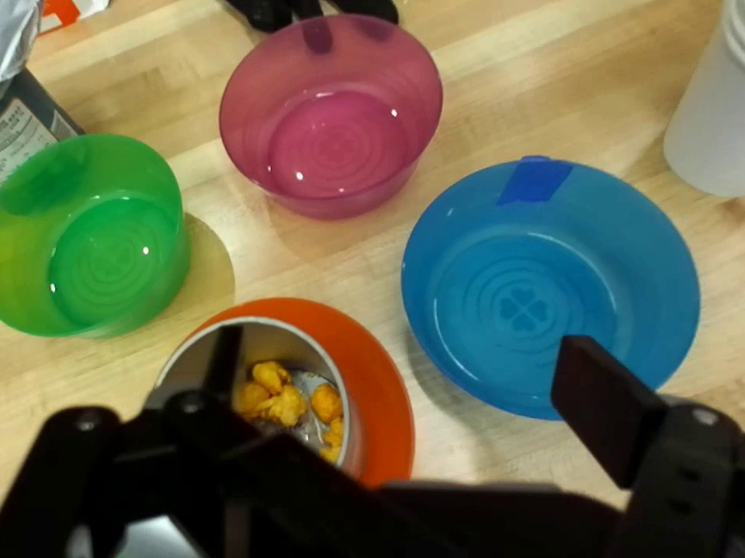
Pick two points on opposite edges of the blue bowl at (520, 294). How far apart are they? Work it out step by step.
Real span ~ 12.6 cm
Opposite edges: (412, 332), (683, 240)
Span in the image = sqrt((683 - 412)**2 + (332 - 240)**2) = 286 px
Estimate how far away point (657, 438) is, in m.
0.10
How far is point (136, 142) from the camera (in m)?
0.33
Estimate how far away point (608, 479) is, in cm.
26.5
